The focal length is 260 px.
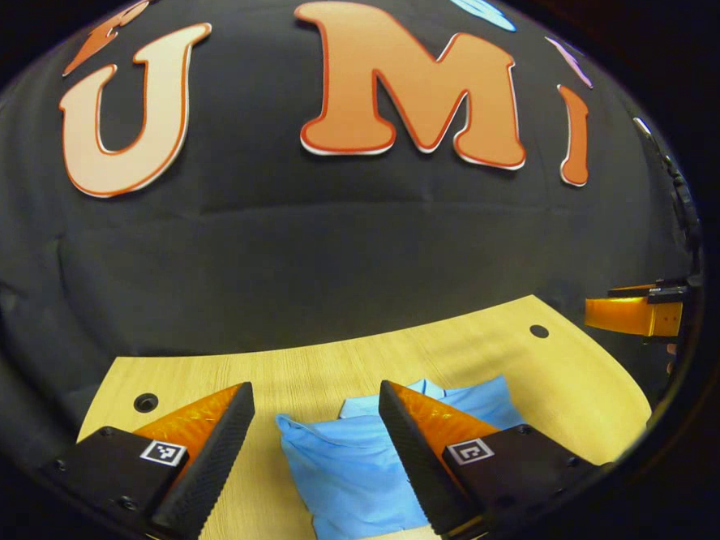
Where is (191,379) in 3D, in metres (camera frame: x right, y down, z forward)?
(-0.294, 0.226, 0.354)

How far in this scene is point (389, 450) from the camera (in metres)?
0.26

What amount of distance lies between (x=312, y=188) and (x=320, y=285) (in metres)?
0.17

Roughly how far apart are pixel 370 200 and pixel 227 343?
383mm

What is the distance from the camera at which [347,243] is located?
380 millimetres

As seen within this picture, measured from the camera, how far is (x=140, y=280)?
0.999 ft

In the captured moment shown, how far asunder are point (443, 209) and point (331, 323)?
0.30 m

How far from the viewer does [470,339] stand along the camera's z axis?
19.76 inches

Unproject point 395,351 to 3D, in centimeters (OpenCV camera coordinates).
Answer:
(7.2, 17.5, 47.4)

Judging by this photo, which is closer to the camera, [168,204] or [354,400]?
[168,204]

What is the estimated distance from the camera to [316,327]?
461mm

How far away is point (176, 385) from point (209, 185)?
0.39 m

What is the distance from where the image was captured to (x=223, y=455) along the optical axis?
0.07m

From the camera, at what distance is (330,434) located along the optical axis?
0.28 metres

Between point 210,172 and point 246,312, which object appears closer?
point 210,172

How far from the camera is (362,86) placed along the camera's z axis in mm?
254

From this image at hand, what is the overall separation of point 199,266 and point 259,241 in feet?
0.34

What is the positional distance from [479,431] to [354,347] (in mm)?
420

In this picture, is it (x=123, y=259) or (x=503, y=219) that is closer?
(x=123, y=259)

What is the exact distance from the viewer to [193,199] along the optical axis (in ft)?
0.90

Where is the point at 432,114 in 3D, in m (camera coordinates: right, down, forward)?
(0.114, -0.245, 0.296)
